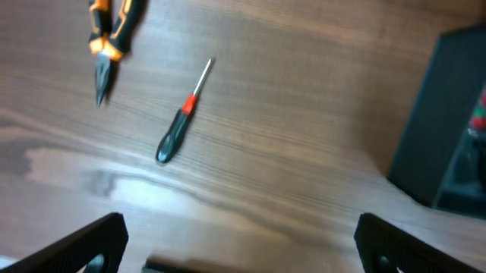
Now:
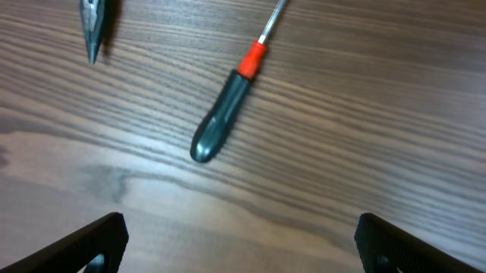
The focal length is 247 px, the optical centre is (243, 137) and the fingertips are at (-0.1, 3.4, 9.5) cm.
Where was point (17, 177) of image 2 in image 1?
[37, 180]
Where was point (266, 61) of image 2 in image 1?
[199, 103]
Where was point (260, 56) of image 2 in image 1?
[194, 100]
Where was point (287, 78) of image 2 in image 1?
[211, 112]
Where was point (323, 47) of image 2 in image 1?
[229, 96]
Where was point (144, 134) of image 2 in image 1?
[128, 148]
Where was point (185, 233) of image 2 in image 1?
[153, 217]
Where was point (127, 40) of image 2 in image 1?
[119, 93]
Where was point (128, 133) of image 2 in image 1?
[117, 149]
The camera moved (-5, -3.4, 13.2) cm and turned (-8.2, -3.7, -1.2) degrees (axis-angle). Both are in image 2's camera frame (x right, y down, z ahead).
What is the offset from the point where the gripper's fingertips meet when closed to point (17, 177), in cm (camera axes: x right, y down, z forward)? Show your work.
Same point in image 1: (37, 180)
Lens distortion: small
Corrected for the turn = (37, 180) rotated by (8.2, 3.7, 1.2) degrees = (65, 139)
Disparity in x = 65 − 17 = 48 px
Pixels from centre = 65 − 243 = -178 px
Depth = (focal length × move right − pixels from centre × move ahead) / disparity = (247 × (-5) − (-178) × 13.2) / 48 = (-1235 − (-2349.6)) / 48 = 1114.6 / 48 = 23.2 cm
Right of the camera ≈ -21.5 cm
Down from the camera ≈ 3.9 cm
Offset = (right, down, depth) − fingertips = (-21.5, 3.9, 23.2) − (-0.1, 3.4, 9.5) = (-21.4, 0.5, 13.7) cm
Between the fingers? no
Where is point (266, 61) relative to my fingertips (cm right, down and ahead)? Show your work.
Same point in image 1: (199, 103)
Lens distortion: small
Corrected for the turn = (199, 103) rotated by (8.2, 3.7, 1.2) degrees = (215, 66)
Disparity in x = 215 − 266 = -51 px
Pixels from centre = 215 − 243 = -28 px
Depth = (focal length × move right − pixels from centre × move ahead) / disparity = (247 × (-5) − (-28) × 13.2) / (-51) = (-1235 − (-369.6)) / (-51) = -865.4 / (-51) = 17.0 cm
Right of the camera = (x − centre x) × depth / focal length = (266 − 243) × 17.0 / 247 = 1.6 cm
Down from the camera = (y − centre y) × depth / focal length = (61 − 137) × 17.0 / 247 = -5.2 cm
Offset = (right, down, depth) − fingertips = (1.6, -5.2, 17.0) − (-0.1, 3.4, 9.5) = (1.7, -8.6, 7.5) cm
Between the fingers? no
